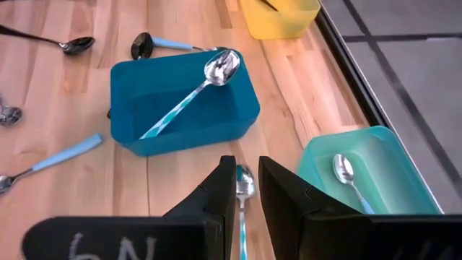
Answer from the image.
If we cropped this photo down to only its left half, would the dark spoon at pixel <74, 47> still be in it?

yes

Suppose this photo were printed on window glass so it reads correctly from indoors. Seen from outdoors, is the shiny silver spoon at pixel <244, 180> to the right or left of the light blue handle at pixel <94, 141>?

left

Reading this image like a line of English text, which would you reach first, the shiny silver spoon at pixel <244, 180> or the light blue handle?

the light blue handle

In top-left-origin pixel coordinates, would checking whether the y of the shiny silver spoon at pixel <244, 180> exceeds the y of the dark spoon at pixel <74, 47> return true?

yes

